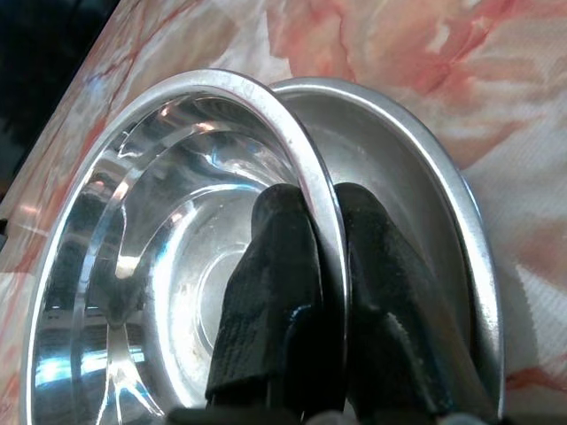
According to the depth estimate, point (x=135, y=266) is 17.2 cm from the camera.
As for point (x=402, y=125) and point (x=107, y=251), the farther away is point (x=107, y=251).
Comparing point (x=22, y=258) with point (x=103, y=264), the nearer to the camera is point (x=103, y=264).
